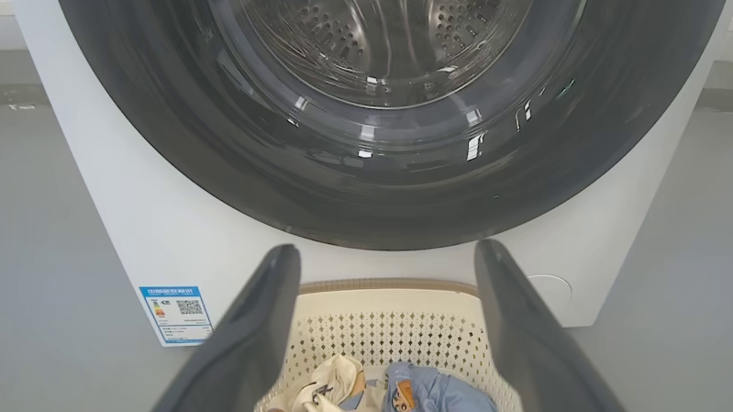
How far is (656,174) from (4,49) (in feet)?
4.793

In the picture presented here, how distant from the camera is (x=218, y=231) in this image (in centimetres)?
47.7

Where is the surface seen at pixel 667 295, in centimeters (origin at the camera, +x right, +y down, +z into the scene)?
(45.6, 13.8, 65.9)

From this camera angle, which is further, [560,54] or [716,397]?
[716,397]

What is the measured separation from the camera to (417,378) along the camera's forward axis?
517 mm

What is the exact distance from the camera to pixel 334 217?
42.6 centimetres

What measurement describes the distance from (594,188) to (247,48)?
363mm

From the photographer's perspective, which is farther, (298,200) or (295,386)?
(295,386)

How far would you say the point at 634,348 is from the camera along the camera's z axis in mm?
591

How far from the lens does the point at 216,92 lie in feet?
1.201

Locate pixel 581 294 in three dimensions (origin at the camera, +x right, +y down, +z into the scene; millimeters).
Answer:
(270, 112, 558)

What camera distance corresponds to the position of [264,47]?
0.380 m

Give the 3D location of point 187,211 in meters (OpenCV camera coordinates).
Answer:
(-0.175, 0.006, 0.458)

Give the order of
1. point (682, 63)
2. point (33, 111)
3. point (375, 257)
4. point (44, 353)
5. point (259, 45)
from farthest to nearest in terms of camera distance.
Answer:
1. point (33, 111)
2. point (44, 353)
3. point (375, 257)
4. point (259, 45)
5. point (682, 63)

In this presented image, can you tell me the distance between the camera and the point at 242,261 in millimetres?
504

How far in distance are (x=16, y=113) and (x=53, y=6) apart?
3.266 feet

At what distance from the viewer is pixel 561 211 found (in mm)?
472

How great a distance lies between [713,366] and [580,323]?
0.176 meters

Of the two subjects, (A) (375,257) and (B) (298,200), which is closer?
(B) (298,200)

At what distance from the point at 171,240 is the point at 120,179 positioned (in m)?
0.084

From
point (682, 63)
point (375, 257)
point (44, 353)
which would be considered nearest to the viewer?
point (682, 63)

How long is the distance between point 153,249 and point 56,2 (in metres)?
0.252

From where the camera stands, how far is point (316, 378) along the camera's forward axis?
47.5cm
